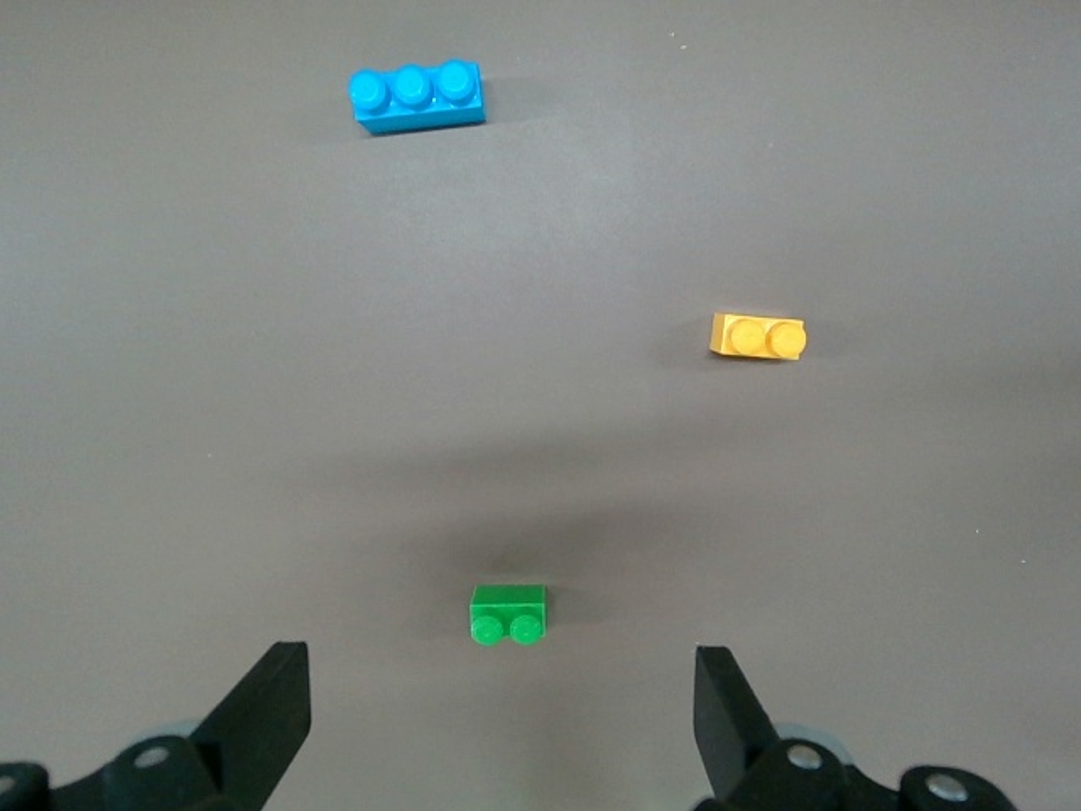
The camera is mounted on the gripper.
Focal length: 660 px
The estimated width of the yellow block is 3.1 cm.
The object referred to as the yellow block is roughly 6.9 cm long.
